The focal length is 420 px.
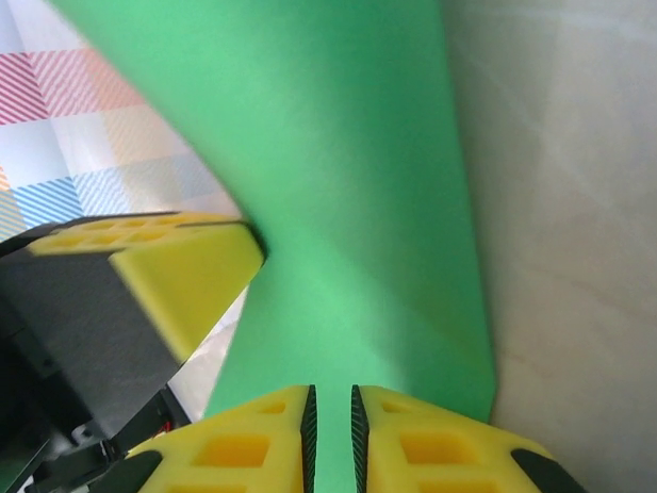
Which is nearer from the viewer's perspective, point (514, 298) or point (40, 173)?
point (514, 298)

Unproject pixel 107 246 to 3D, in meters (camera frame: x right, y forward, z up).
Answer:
(-0.060, 0.112, 0.000)

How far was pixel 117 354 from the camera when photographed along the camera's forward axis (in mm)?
112

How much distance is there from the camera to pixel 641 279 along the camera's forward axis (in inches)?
1.97

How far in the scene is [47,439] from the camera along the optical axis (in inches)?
4.90

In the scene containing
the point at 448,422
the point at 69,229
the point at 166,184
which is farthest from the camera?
the point at 166,184

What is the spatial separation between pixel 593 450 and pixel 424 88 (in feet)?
0.20

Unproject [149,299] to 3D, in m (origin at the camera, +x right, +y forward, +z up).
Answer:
(-0.047, 0.108, -0.014)

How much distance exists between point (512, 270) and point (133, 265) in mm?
88

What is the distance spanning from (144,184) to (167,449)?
0.701ft

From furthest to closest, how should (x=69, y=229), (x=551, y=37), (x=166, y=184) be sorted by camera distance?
1. (x=166, y=184)
2. (x=69, y=229)
3. (x=551, y=37)

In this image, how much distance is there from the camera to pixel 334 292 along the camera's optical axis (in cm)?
10.1

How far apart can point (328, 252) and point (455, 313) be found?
34mm

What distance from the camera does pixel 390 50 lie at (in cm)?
6.2

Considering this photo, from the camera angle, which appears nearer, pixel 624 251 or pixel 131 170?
pixel 624 251

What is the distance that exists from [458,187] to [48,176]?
2.334ft

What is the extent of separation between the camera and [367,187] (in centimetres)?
7.6

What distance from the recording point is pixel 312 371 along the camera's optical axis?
4.69 inches

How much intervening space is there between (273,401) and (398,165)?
1.97 inches

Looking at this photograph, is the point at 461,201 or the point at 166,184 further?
the point at 166,184

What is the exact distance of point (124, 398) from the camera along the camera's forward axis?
0.12 meters

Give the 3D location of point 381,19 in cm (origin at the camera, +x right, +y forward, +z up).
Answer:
(0.8, 6.0, 3.3)

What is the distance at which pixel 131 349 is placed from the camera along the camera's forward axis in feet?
0.37
